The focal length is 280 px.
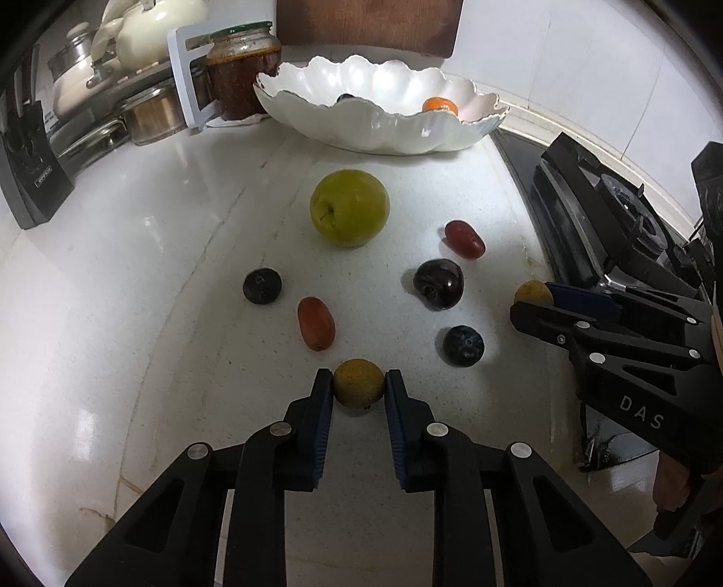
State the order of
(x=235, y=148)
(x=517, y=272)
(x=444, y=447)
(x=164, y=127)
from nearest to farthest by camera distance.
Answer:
(x=444, y=447) < (x=517, y=272) < (x=235, y=148) < (x=164, y=127)

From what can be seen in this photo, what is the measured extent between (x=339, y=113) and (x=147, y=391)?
229mm

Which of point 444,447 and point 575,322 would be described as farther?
point 575,322

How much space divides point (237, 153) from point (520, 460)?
327 mm

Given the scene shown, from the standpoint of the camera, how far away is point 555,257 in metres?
0.183

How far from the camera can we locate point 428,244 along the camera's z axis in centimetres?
18.3

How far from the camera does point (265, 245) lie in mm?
176

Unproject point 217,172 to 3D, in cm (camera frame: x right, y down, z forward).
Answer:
(-13.8, -13.2, 22.5)

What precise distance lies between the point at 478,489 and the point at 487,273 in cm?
15.2

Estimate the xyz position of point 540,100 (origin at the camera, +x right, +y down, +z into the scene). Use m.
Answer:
(0.311, -0.353, 0.298)

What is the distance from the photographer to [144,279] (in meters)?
0.158

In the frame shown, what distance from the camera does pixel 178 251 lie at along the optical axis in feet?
0.565

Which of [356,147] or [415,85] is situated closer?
[356,147]

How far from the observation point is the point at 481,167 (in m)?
0.251

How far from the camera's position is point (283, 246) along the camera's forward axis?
0.576 ft

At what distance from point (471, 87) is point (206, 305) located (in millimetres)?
402

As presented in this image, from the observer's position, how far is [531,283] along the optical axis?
0.458ft
